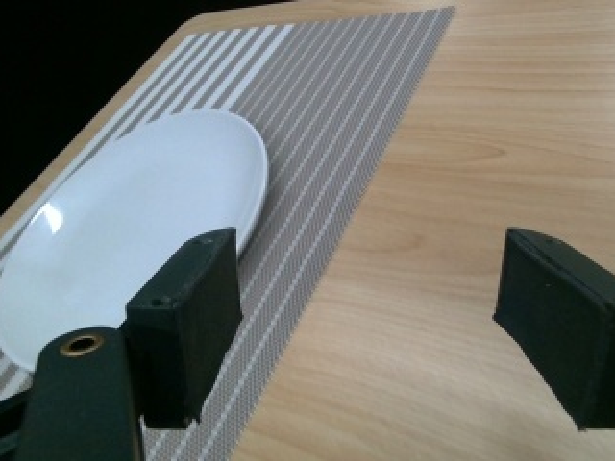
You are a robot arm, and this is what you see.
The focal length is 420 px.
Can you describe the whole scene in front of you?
I can see a light wooden table with a grey and white striped placemat on it, and a shiny white plate resting on the mat. The dark fingers of my gripper are open at the lower part of the view, and the area beyond the table's edge is black.
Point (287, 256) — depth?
Roughly 0.228 meters.
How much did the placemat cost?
I can't tell what the placemat cost from what I see.
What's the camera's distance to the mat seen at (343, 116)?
Close to 0.280 meters.
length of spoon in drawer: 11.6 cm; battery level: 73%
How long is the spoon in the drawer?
The spoon in the drawer is 11.6 cm long.
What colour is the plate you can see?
The plate is white.
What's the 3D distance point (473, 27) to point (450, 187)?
That's roughly 0.145 meters.
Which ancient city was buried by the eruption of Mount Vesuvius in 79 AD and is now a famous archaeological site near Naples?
That city was Pompeii.
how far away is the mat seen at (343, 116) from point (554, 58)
The distance is about 0.132 meters.
